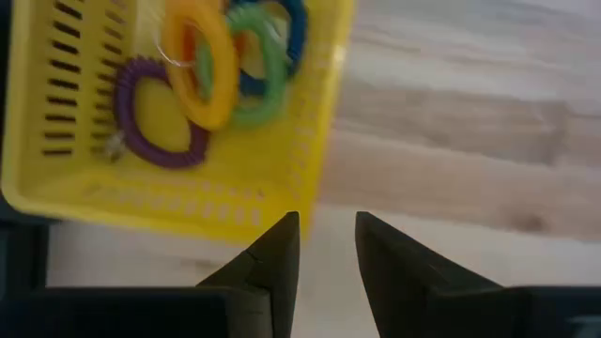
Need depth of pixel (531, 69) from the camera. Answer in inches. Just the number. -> 7
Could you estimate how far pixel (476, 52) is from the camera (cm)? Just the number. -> 17
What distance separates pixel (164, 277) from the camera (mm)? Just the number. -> 182
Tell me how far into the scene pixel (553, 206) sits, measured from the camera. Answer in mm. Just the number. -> 193
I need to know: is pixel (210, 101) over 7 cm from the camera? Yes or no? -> Yes
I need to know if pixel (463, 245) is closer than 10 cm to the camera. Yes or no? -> No
